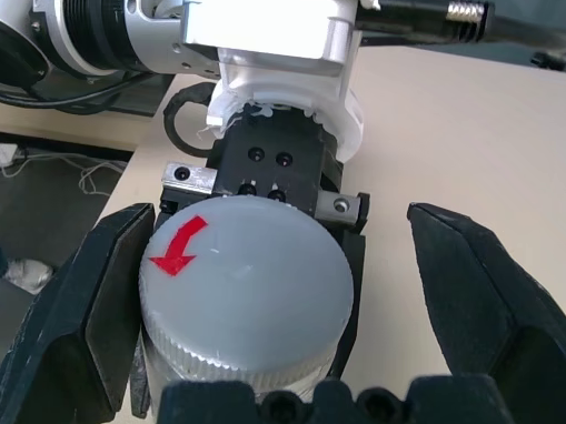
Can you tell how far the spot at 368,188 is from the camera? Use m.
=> Looks like 0.454 m.
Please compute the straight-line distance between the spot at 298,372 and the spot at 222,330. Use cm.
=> Roughly 1.9 cm in a straight line.
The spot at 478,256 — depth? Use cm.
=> I'd say 9.4 cm.
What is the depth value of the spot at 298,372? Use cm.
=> Around 9.6 cm.
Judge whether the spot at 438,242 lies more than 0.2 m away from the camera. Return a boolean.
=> False
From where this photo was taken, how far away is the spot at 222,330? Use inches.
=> The camera is 3.8 in from the spot at 222,330.
